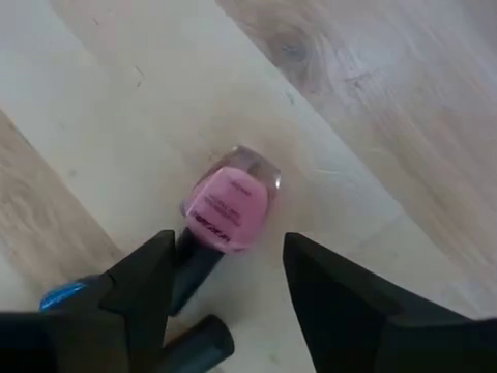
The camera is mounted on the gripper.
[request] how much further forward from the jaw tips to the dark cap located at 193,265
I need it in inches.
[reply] 0.2 in
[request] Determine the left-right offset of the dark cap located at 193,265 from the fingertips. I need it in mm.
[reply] 13 mm left
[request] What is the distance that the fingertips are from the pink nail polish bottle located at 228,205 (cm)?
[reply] 1.3 cm
